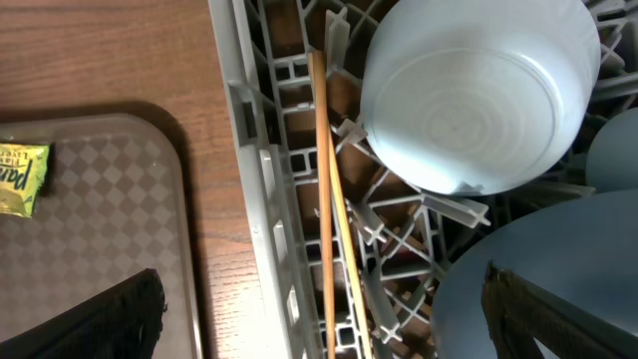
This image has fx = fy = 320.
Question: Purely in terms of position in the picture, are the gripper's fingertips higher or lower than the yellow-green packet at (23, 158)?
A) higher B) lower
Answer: B

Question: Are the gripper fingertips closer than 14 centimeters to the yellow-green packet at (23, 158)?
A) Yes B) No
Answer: B

